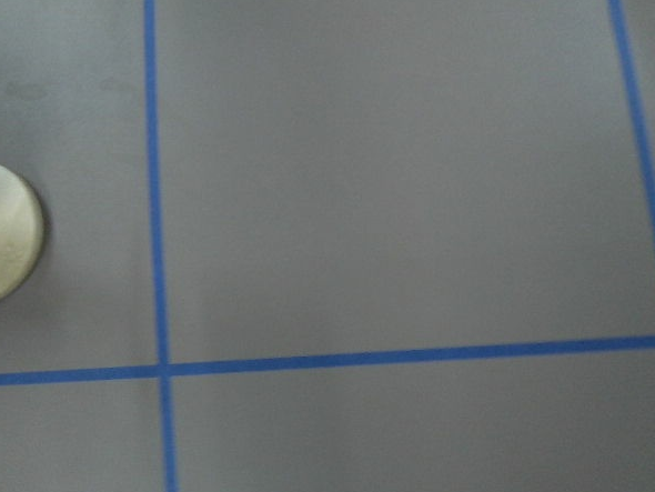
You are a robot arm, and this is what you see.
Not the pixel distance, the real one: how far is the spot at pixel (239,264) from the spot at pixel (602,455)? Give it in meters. roughly 0.280 m
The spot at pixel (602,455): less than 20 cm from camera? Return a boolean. false
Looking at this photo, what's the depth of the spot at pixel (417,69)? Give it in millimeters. roughly 370 mm
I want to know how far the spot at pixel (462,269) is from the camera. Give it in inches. roughly 14.2 in
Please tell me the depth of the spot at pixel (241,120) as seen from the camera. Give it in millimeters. roughly 382 mm
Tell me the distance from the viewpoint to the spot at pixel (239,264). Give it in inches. roughly 14.9 in
